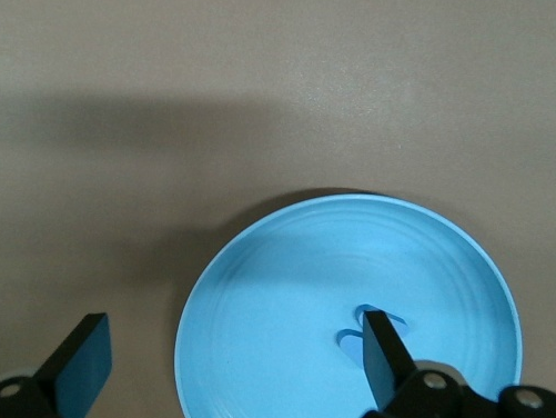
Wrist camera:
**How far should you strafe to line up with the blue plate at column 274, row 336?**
My estimate is 1.7cm to the right.

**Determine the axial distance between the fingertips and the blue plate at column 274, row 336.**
Around 9.0cm to go.

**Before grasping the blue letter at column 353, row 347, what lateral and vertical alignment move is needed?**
I'd say 6.4cm to the right and 6.1cm down.

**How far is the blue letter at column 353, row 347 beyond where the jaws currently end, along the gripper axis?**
That'd be 8.3cm.

